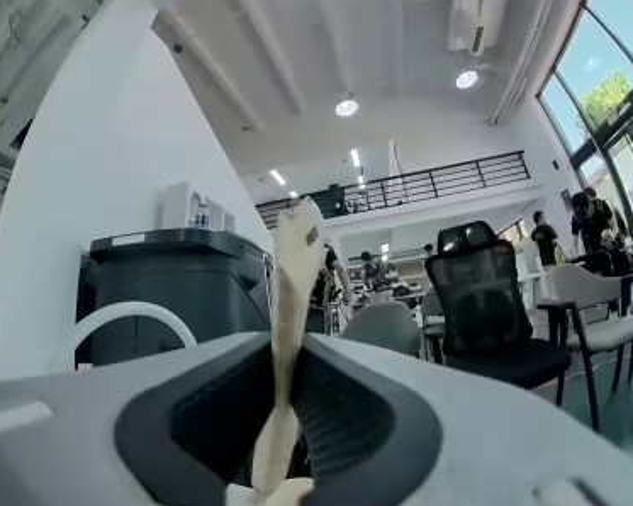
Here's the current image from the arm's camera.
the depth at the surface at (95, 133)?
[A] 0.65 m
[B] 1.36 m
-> A
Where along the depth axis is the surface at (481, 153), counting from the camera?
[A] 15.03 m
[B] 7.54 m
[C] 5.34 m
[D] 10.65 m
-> C
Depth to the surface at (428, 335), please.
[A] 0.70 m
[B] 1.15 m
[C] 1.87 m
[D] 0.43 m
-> B
